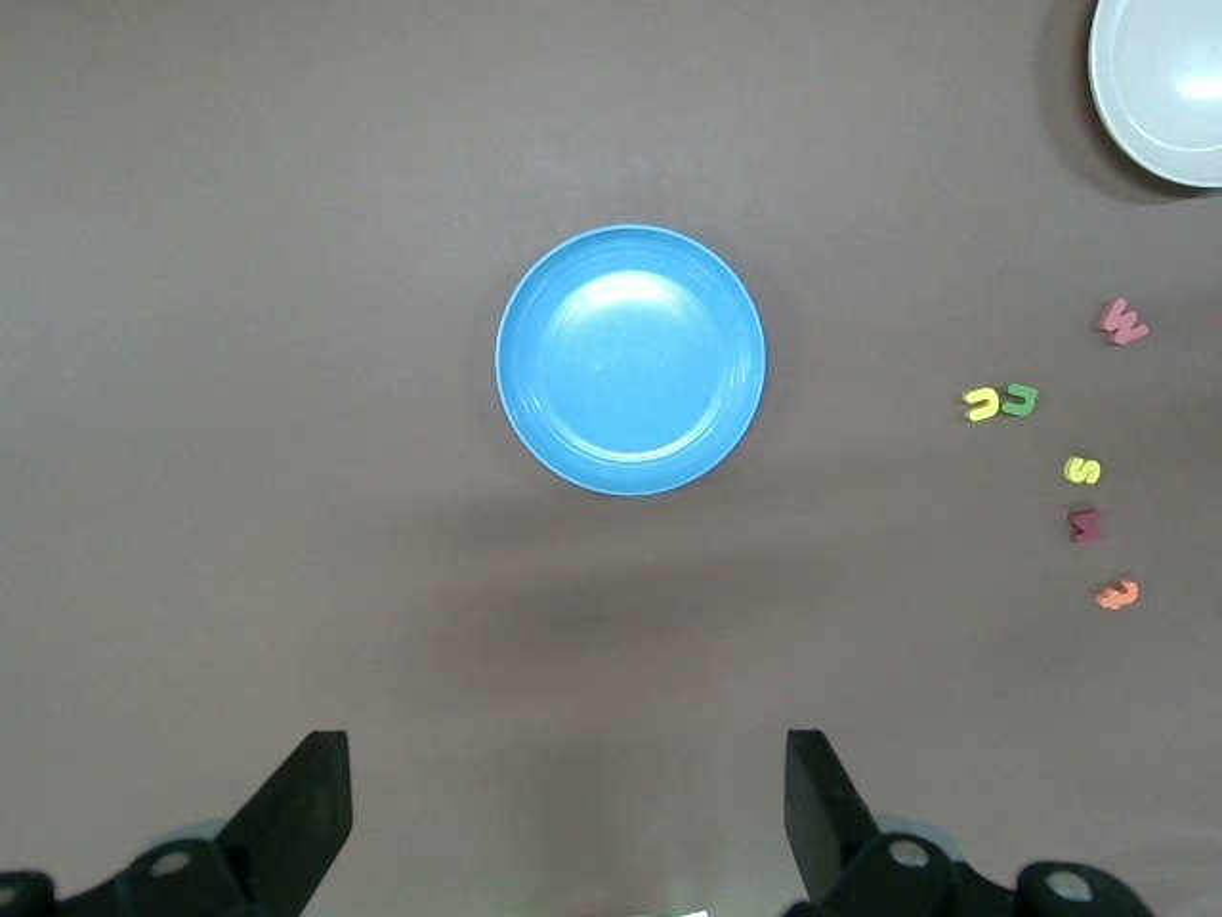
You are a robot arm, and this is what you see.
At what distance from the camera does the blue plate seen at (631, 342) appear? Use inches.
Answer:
22.0 inches.
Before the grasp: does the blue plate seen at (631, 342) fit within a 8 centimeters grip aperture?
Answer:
No.
